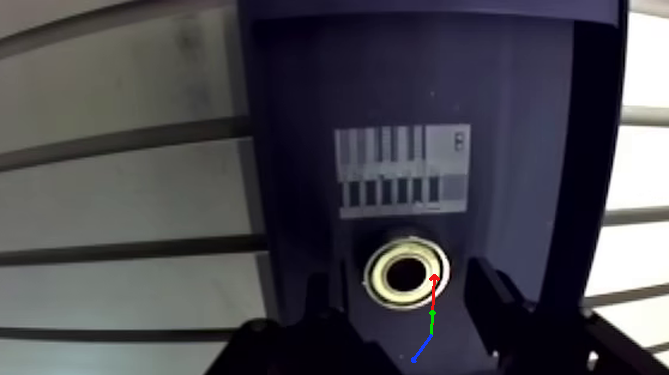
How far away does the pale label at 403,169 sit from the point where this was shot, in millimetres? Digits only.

168

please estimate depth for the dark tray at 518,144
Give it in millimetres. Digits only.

163

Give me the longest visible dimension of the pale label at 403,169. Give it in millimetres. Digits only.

50

